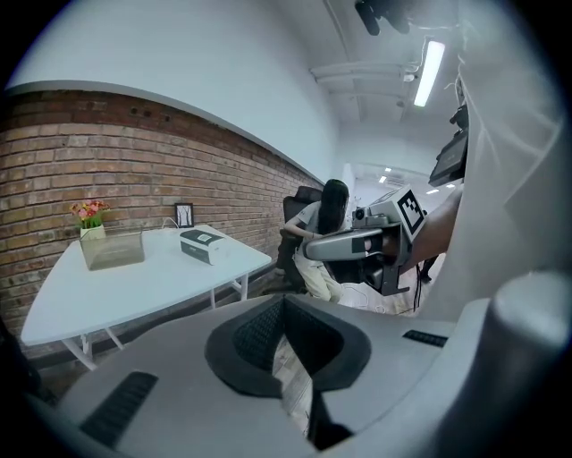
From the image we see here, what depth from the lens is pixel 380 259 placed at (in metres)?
0.17

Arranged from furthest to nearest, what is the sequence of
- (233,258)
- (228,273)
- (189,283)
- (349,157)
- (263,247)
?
(349,157) > (263,247) > (233,258) > (228,273) > (189,283)

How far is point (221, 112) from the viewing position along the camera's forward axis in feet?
1.98

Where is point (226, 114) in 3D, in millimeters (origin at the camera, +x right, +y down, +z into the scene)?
(-355, -694, 637)

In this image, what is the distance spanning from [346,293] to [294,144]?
1.91 meters

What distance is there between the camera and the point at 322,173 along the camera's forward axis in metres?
2.27

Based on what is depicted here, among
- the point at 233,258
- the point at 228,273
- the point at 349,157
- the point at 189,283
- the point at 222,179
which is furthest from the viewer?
the point at 349,157

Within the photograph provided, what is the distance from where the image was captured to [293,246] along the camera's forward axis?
1.21m

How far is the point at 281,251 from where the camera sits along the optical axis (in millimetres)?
1291

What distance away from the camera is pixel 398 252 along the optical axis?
0.15m

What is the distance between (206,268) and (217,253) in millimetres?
61

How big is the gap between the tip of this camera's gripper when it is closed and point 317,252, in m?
0.07

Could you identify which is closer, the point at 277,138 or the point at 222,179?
the point at 222,179

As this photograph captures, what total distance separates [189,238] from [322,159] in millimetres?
2328

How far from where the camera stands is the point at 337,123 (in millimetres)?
2466

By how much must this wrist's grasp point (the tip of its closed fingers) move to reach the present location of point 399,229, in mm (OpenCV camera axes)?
(142, -53, 35)

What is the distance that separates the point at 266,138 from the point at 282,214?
37.50 inches

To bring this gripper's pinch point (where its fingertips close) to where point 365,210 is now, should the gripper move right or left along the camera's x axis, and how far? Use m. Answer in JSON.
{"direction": "right", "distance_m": 0.125}

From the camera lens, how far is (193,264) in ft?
1.28

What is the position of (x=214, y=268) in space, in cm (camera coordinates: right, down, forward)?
(-22.7, 12.8, 39.9)

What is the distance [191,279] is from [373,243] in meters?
0.43

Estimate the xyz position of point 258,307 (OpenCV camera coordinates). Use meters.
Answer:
(-0.018, 0.054, 0.085)

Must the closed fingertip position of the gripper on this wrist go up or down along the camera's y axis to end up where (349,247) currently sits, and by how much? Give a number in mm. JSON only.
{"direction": "up", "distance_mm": 31}

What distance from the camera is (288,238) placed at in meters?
1.21

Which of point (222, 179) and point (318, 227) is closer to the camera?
point (222, 179)

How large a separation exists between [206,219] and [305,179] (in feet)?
5.33

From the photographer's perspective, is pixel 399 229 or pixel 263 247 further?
pixel 263 247
